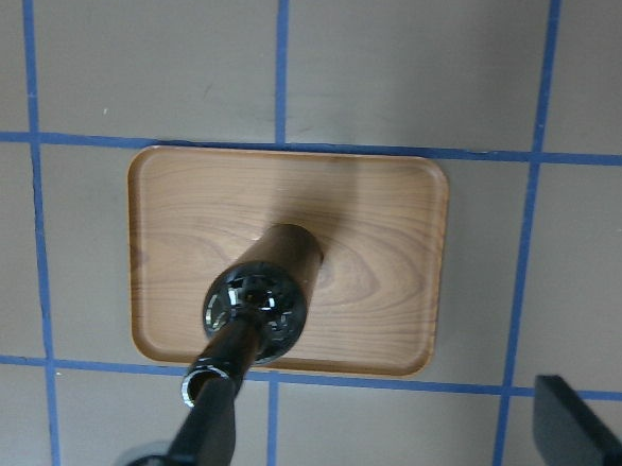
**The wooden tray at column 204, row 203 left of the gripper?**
Yes

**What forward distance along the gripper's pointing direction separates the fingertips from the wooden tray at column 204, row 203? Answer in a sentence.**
Along where the gripper points, the separation between its tips and the wooden tray at column 204, row 203 is 13.2 in.

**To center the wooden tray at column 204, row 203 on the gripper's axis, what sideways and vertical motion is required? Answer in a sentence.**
Aligning the claw with the wooden tray at column 204, row 203 in the gripper's own frame takes 6.0 in to the left and 1.2 in up.

